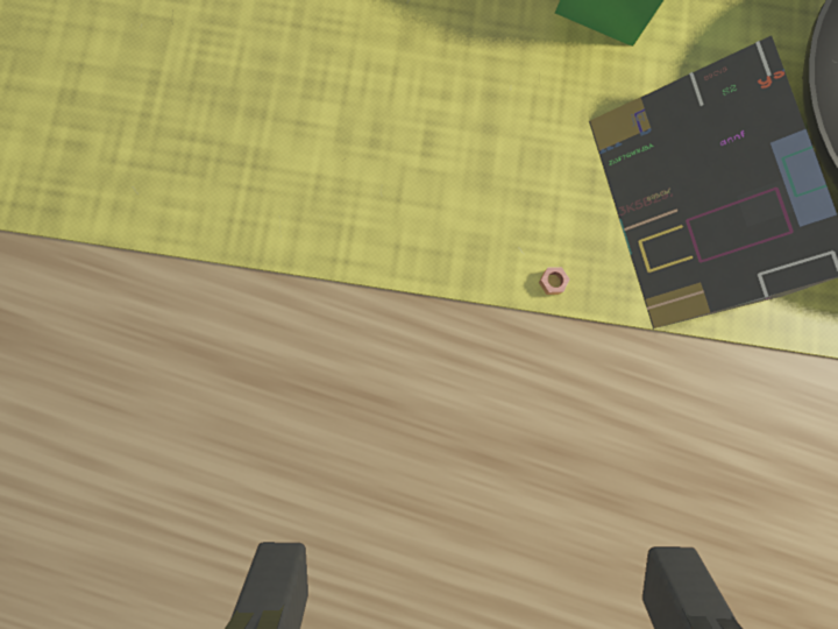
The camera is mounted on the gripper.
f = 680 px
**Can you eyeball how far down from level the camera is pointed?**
approx. 79°

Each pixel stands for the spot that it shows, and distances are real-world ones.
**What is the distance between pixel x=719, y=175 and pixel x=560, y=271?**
approx. 0.068 metres

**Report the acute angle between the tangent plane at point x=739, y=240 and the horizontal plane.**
approx. 38°

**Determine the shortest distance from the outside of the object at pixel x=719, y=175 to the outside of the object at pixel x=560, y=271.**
approx. 0.028 metres

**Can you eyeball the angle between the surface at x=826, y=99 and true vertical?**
approx. 58°

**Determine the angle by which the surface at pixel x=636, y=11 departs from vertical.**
approx. 0°

